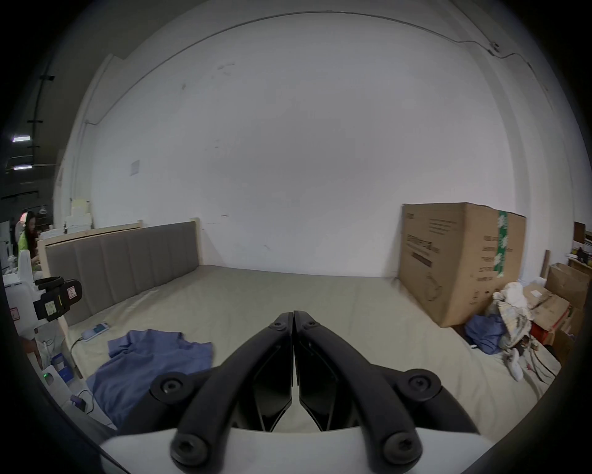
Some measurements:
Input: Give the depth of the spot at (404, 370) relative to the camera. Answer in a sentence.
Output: The spot at (404, 370) sits about 34.1 centimetres away.
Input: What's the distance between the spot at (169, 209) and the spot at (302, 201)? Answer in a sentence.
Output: They're about 121.7 centimetres apart.
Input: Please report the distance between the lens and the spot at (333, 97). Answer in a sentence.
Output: Its depth is about 96.9 centimetres.
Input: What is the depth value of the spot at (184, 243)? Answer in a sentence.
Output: I'd estimate 111.1 centimetres.
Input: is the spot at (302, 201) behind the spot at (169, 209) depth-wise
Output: No.
